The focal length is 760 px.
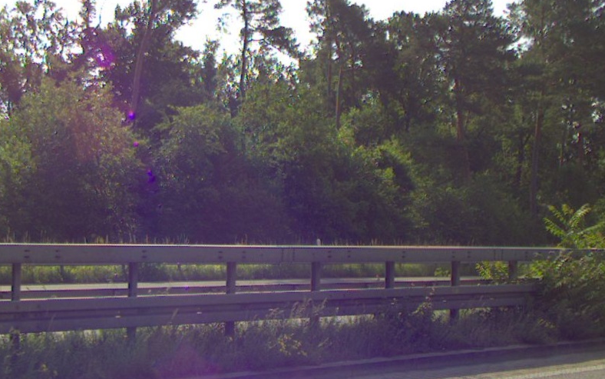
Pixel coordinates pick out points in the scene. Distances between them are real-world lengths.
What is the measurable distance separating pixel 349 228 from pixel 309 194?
4349 mm

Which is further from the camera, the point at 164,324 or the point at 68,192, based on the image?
the point at 68,192

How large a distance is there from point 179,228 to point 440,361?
27597 millimetres

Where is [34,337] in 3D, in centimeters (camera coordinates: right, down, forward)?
(-238, 127, 642)

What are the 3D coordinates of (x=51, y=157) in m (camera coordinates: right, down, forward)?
(-11.79, -1.50, 34.22)

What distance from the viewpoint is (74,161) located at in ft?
110

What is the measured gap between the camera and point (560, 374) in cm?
889

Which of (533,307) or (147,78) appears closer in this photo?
(533,307)

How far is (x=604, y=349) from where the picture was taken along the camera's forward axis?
11.0 meters

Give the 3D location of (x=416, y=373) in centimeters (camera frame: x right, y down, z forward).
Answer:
(119, 191, 840)

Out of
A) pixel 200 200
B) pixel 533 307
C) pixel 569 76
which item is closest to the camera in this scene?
pixel 533 307

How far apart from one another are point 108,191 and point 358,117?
40.2m

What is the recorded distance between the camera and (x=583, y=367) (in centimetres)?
921

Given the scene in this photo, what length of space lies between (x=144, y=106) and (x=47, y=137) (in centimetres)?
980

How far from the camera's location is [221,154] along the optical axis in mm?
38509

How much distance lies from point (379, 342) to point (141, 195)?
2817 cm

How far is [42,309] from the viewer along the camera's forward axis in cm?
709

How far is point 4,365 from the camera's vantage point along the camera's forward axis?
6.06m

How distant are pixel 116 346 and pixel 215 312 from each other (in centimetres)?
144

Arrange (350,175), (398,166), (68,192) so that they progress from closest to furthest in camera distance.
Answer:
1. (68,192)
2. (350,175)
3. (398,166)

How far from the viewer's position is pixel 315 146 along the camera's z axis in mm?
41572

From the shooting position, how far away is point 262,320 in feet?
28.8

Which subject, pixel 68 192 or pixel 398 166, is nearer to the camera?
pixel 68 192
